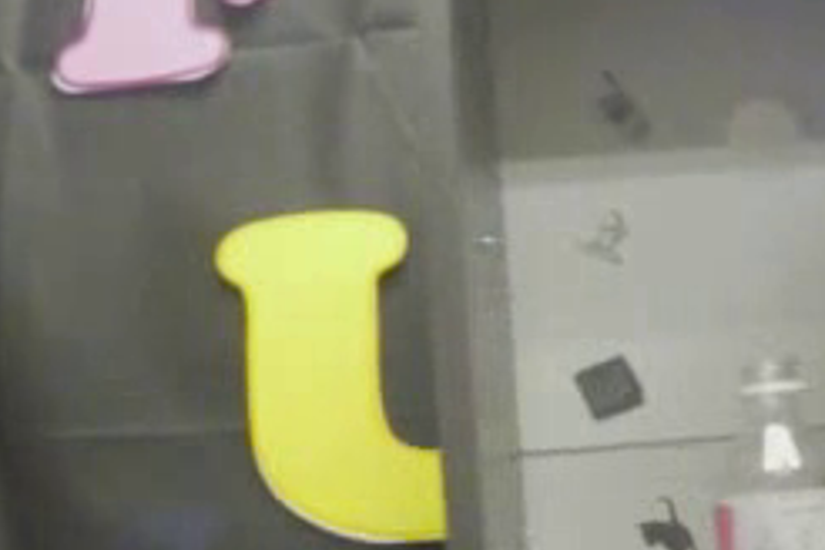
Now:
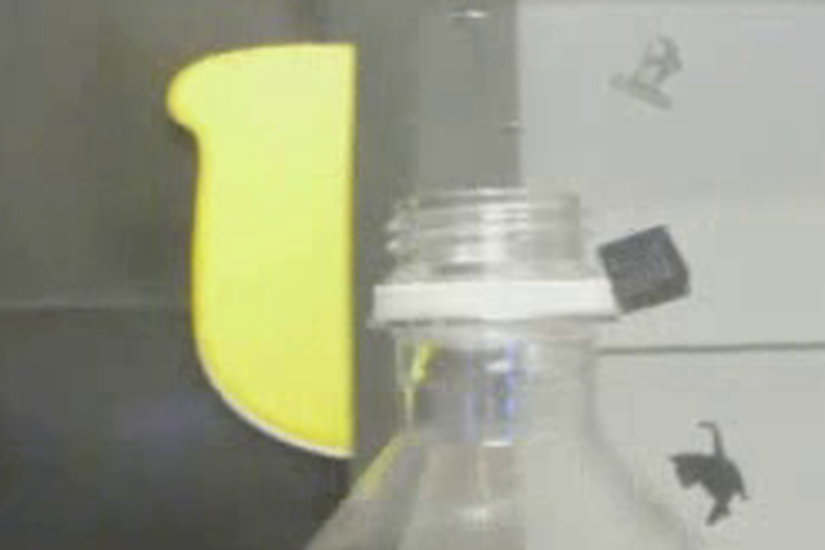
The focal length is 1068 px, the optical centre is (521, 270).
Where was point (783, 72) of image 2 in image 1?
[706, 228]
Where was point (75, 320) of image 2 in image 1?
[152, 444]
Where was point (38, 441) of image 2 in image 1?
[126, 540]
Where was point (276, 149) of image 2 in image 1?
[314, 299]
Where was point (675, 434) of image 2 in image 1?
[640, 508]
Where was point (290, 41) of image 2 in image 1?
[318, 208]
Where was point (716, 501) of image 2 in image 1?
out of view
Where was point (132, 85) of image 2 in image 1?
[182, 244]
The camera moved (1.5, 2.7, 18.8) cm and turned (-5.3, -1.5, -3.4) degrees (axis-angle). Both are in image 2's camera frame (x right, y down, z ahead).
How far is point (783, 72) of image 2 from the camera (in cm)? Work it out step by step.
Same point in image 1: (706, 228)
Lens distortion: too large to triangulate
Depth by eye ≈ 55.6 cm
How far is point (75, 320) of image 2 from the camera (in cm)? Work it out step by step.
Same point in image 1: (152, 444)
Lens distortion: too large to triangulate
Depth by eye ≈ 73.4 cm
